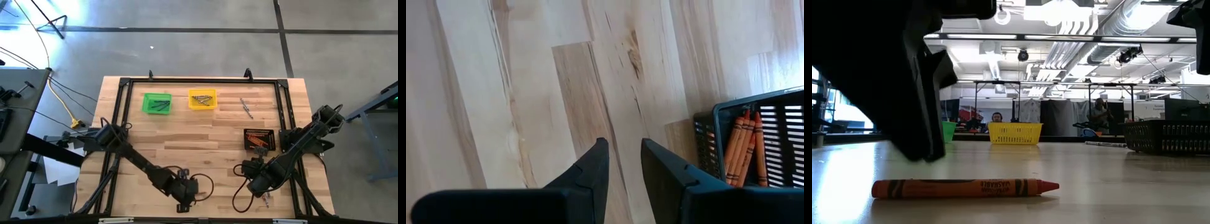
The black bin at (x=754, y=143) closer than 10 centimeters to the fingertips? (Y/N)

N

